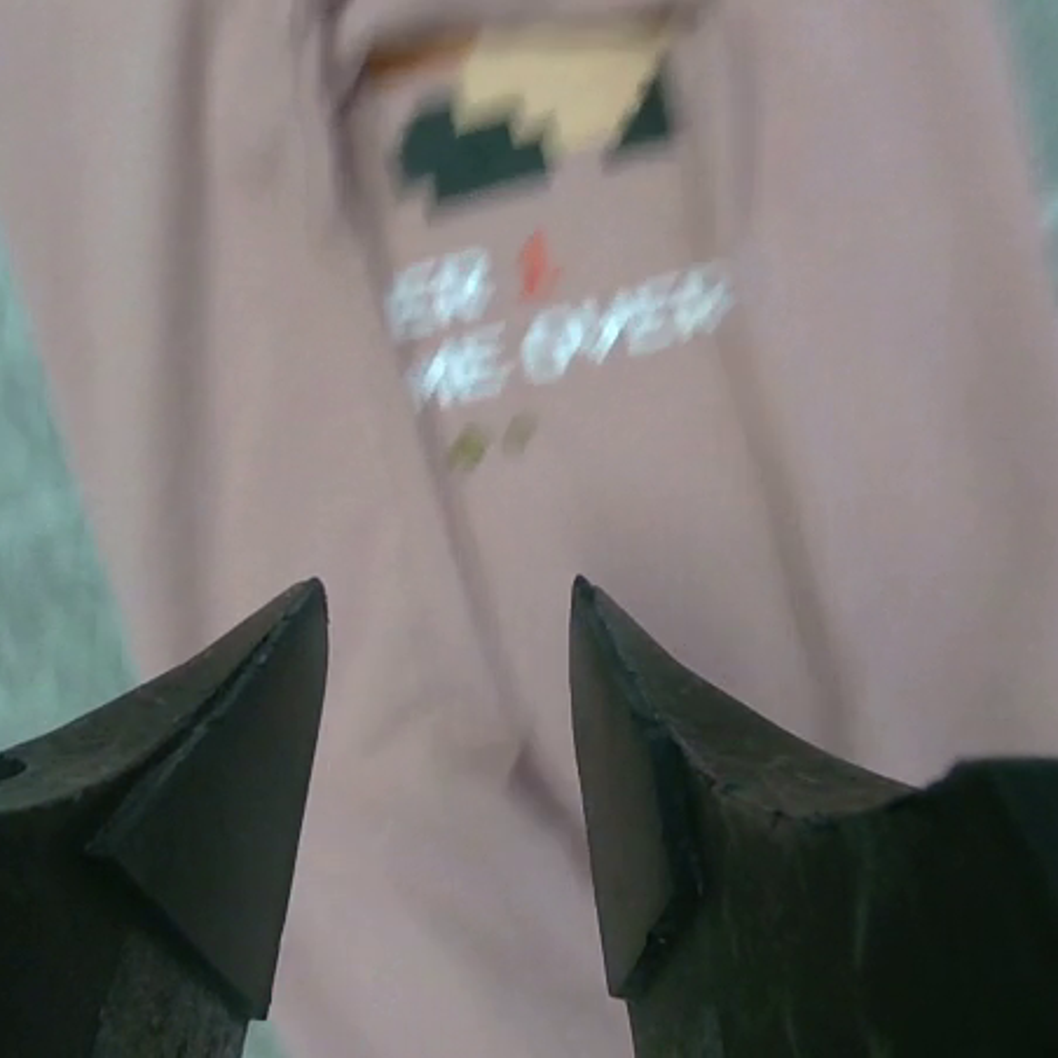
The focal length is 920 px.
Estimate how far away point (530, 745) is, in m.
0.265
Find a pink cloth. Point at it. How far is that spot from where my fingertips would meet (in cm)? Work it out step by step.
Where the fingertips would meet: at (443, 606), depth ≈ 14.9 cm
Pink cloth: at (829, 490), depth ≈ 24.6 cm
Forward = object depth - fingertip depth = 24.6 - 14.9 = 9.7 cm
Right of the fingertips ≈ 10.0 cm
Down from the fingertips ≈ -1.9 cm
Total distance = sqrt(forward^2 + right^2 + down^2) = sqrt(9.7^2 + 10.0^2 + (-1.9)^2) = 14.1 cm
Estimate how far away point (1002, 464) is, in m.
0.243
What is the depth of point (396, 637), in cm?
26.2
